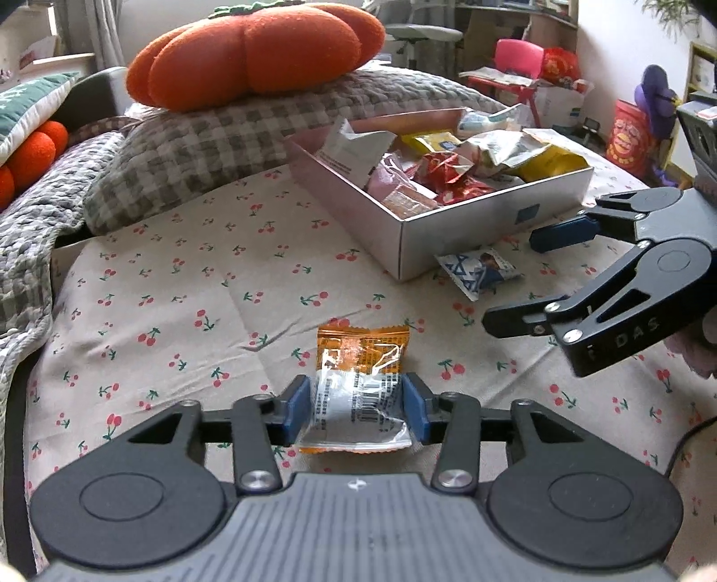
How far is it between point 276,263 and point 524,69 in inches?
70.34

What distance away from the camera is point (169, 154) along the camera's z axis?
0.929 feet

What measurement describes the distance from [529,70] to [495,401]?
181.0 cm

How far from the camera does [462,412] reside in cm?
9.0

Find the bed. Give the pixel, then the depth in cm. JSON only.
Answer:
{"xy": [179, 291], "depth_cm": 22.5}

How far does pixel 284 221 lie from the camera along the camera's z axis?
27.0 cm

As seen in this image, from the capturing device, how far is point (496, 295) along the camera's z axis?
0.675ft

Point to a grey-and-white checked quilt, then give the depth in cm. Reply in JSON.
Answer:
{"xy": [202, 152], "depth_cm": 29.8}

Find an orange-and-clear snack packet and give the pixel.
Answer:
(359, 358)

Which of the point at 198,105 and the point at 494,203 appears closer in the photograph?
the point at 494,203

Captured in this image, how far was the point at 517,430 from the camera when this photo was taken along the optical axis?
0.253 feet

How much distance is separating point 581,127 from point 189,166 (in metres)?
1.908

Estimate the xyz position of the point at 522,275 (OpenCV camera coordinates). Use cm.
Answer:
(11.8, -2.1, 21.4)

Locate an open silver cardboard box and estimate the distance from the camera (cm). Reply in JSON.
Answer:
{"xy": [471, 220], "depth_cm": 20.7}

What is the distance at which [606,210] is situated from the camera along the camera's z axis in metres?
0.175

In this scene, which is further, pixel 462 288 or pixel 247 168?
pixel 247 168

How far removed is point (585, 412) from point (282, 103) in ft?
1.346

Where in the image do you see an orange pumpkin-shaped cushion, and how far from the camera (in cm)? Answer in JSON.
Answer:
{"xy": [256, 54], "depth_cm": 26.7}

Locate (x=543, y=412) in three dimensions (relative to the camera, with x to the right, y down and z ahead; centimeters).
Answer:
(5.5, 3.2, 8.3)

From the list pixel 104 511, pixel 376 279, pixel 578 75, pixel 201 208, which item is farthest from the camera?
pixel 578 75

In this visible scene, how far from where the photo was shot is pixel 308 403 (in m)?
0.132

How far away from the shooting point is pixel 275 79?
0.298 metres
